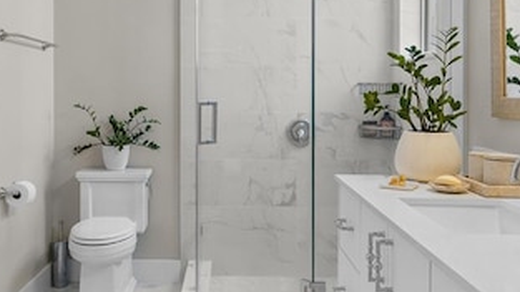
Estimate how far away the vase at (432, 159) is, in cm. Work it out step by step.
Opposite edges: (394, 156), (462, 156)
Physical size ≈ 22.9 cm
Size in pixels = 462 − 394 = 68 px
Focal length ≈ 530 px
Distance = focal length × physical size / size in pixels = 530 × 22.9 / 68 = 178.5 cm
